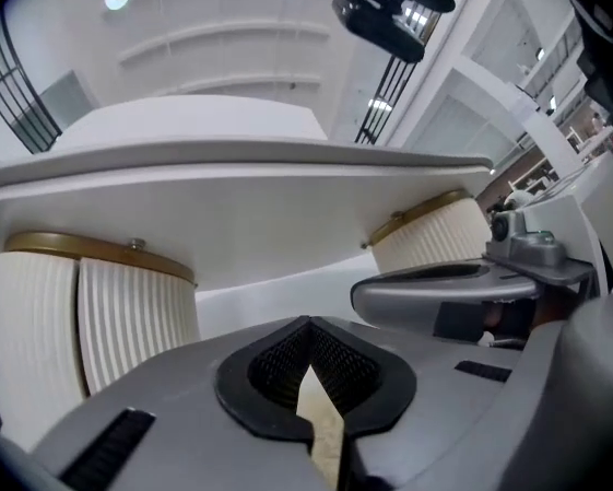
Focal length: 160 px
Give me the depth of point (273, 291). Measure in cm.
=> 60.4cm.
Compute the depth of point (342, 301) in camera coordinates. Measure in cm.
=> 62.8cm.
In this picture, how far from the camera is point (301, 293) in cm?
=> 61.8cm.
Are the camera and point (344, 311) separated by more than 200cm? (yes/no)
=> No.
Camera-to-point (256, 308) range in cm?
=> 57.8cm.
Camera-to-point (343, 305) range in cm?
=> 62.4cm.
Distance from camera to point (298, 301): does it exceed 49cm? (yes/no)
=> Yes.
